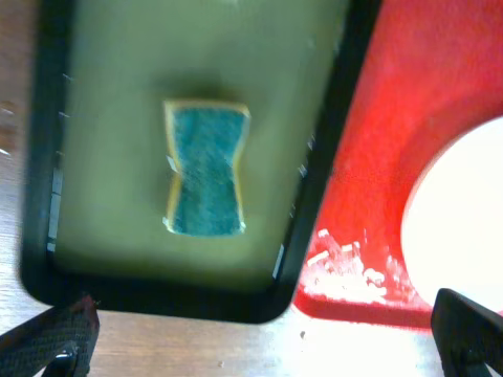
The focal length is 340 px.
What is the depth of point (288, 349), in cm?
31.9
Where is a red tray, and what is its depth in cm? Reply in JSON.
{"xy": [477, 61], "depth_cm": 27.4}
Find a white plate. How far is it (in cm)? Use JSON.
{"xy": [502, 192], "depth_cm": 31.1}
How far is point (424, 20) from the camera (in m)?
0.256
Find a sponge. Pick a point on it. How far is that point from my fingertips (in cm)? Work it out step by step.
Where the fingertips would meet: pixel (264, 309), depth ≈ 9.5 cm
Sponge: pixel (206, 124), depth ≈ 22.0 cm
Forward = object depth - fingertip depth = 22.0 - 9.5 = 12.5 cm
Right of the fingertips ≈ -3.8 cm
Down from the fingertips ≈ -7.6 cm
Distance = sqrt(forward^2 + right^2 + down^2) = sqrt(12.5^2 + (-3.8)^2 + (-7.6)^2) = 15.1 cm
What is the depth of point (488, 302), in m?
0.348
